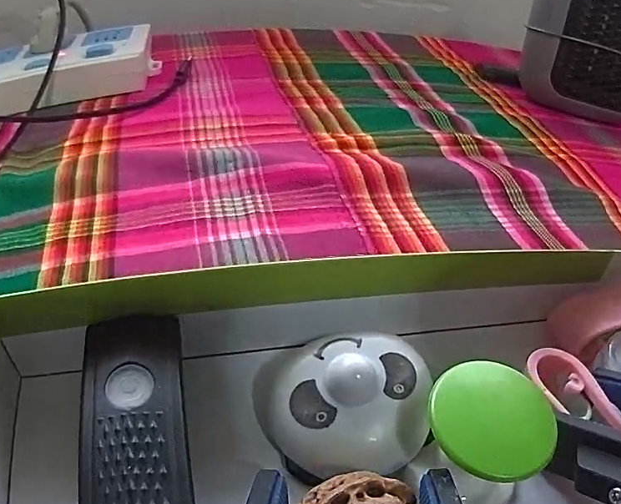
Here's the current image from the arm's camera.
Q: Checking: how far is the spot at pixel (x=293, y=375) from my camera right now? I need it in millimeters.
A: Around 129 millimeters.
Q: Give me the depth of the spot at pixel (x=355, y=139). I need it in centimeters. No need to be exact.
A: Around 26 centimeters.
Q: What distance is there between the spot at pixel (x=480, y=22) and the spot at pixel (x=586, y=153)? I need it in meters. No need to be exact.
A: Around 0.30 meters.
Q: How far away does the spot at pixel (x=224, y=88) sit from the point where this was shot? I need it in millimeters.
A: Around 310 millimeters.
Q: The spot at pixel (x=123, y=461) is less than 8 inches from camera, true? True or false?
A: True.
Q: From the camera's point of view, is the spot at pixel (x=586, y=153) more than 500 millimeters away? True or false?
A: False.
